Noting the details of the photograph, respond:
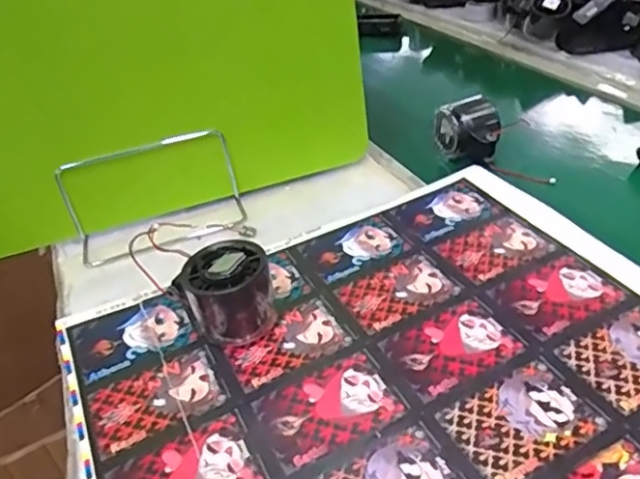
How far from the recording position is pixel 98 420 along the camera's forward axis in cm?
37.4

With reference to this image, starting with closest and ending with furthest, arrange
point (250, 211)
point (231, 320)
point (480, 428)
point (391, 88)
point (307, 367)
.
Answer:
point (480, 428)
point (307, 367)
point (231, 320)
point (250, 211)
point (391, 88)

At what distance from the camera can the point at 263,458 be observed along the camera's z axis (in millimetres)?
334

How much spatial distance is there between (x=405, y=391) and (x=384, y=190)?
0.772 ft

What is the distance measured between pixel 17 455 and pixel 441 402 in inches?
19.60

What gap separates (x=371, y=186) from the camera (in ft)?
1.82

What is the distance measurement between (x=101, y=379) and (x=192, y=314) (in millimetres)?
75

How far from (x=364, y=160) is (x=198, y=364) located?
0.951 feet

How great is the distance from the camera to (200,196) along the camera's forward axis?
55.8 centimetres

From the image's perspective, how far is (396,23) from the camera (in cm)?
102.3

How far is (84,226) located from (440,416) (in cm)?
37.3

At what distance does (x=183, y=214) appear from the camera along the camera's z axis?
562 millimetres

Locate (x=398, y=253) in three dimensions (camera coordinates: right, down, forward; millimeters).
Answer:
(63, 11, 467)

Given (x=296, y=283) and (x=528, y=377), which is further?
(x=296, y=283)

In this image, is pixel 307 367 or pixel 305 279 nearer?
pixel 307 367

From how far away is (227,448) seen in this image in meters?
0.34

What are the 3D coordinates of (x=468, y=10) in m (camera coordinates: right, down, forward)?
(0.255, -0.395, 0.989)

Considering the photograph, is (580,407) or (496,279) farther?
(496,279)

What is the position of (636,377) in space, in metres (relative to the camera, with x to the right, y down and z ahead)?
(0.191, 0.083, 0.346)

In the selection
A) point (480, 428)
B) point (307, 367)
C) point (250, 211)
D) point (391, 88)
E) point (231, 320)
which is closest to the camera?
point (480, 428)

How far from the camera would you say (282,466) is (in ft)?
1.07

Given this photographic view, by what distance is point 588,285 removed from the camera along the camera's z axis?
0.41 meters
